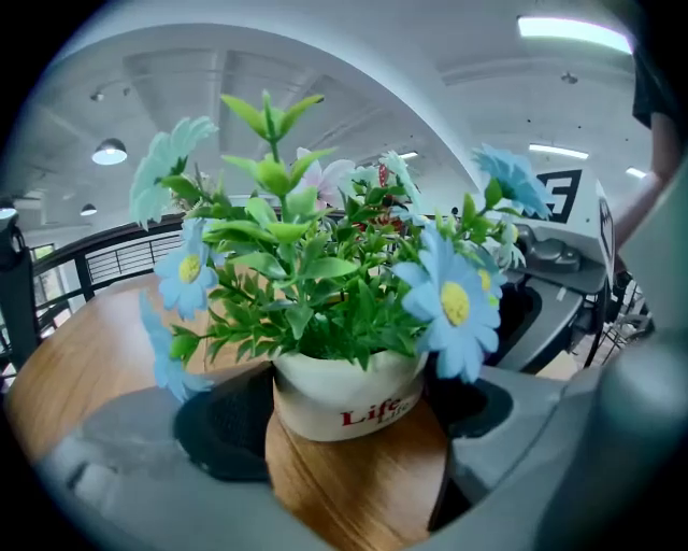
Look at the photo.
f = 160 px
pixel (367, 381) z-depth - 2.8 inches.
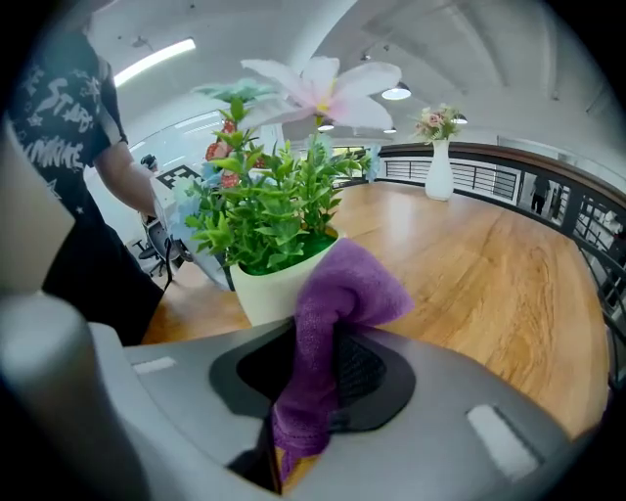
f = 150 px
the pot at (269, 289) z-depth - 3.7 inches.
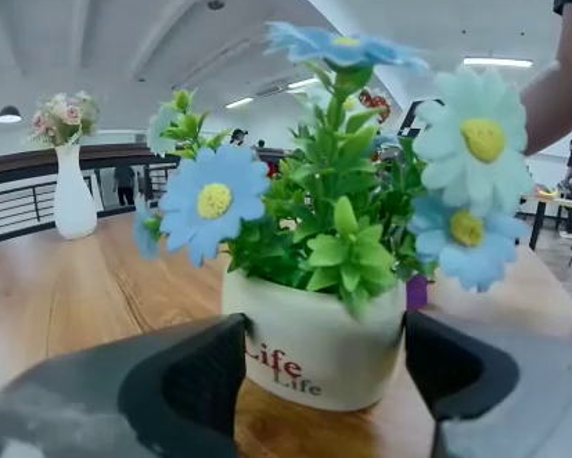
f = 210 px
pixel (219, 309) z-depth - 7.7 inches.
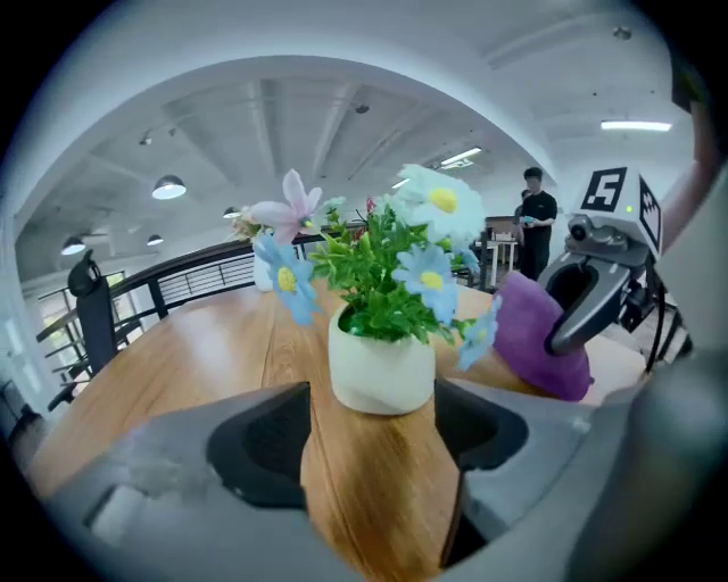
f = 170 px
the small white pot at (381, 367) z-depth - 4.5 inches.
